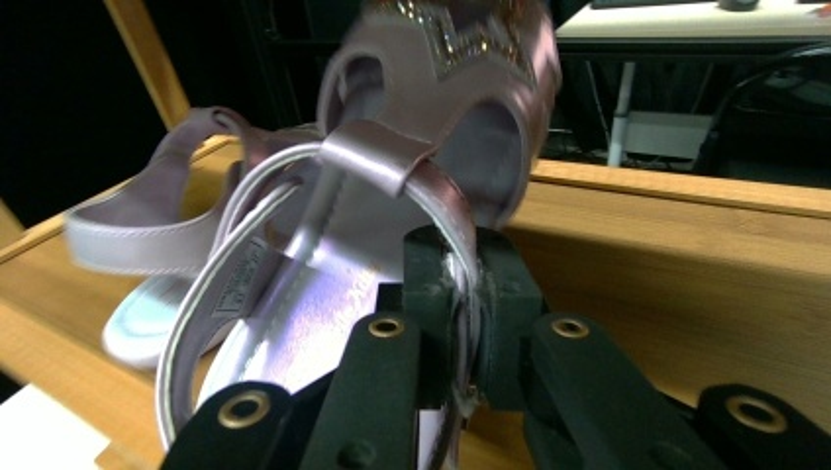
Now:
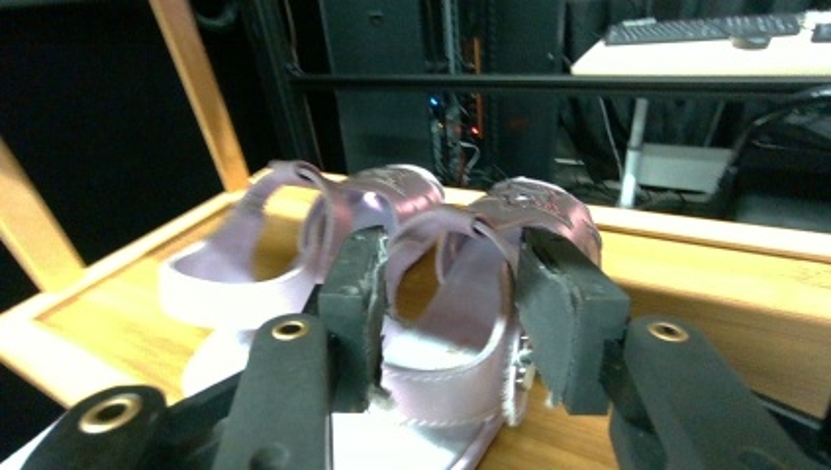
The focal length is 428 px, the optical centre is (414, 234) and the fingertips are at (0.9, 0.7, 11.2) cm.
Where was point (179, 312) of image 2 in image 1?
[91, 260]
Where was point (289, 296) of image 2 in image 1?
[196, 240]
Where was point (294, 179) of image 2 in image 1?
[213, 126]
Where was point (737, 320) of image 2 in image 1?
[665, 266]
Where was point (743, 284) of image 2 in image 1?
[677, 233]
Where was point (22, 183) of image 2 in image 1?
out of view
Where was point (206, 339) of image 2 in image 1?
[131, 292]
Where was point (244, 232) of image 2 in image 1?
[168, 183]
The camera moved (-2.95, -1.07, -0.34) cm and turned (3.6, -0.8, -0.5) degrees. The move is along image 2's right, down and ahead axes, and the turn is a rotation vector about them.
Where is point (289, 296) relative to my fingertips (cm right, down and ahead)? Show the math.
In image 1: (196, 240)
Lens distortion: small
With the camera's turn undone = (196, 240) rotated by (-3.6, 0.8, 0.5) degrees = (203, 265)
Parallax in x = 203 - 289 = -86 px
Pixels from centre = 203 - 414 = -211 px
Depth = (focal length * move right - pixels from centre * move ahead) / parallax = (428 * (-2.95) - (-211) * (-0.34)) / (-86) = (-1262.6 - 71.74) / (-86) = -1334.34 / (-86) = 15.5 cm
Right of the camera = (x - centre x) * depth / focal length = (289 - 414) * 15.5 / 428 = -4.5 cm
Down from the camera = (y - centre y) * depth / focal length = (296 - 234) * 15.5 / 428 = 2.2 cm
From the fingertips = (right, down, depth) - fingertips = (-4.5, 2.2, 15.5) - (0.9, 0.7, 11.2) = (-5.4, 1.5, 4.3) cm
Would the fingertips close on that exact spot? no
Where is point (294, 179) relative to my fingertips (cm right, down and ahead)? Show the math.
In image 1: (213, 126)
Lens distortion: small
With the camera's turn undone = (213, 126) rotated by (-3.6, 0.8, 0.5) degrees = (224, 153)
Parallax in x = 224 - 294 = -70 px
Pixels from centre = 224 - 414 = -190 px
Depth = (focal length * move right - pixels from centre * move ahead) / parallax = (428 * (-2.95) - (-190) * (-0.34)) / (-70) = (-1262.6 - 64.6) / (-70) = -1327.2 / (-70) = 19.0 cm
Right of the camera = (x - centre x) * depth / focal length = (294 - 414) * 19.0 / 428 = -5.3 cm
Down from the camera = (y - centre y) * depth / focal length = (179 - 234) * 19.0 / 428 = -2.4 cm
From the fingertips = (right, down, depth) - fingertips = (-5.3, -2.4, 19.0) - (0.9, 0.7, 11.2) = (-6.2, -3.1, 7.8) cm
Would the fingertips close on that exact spot? no
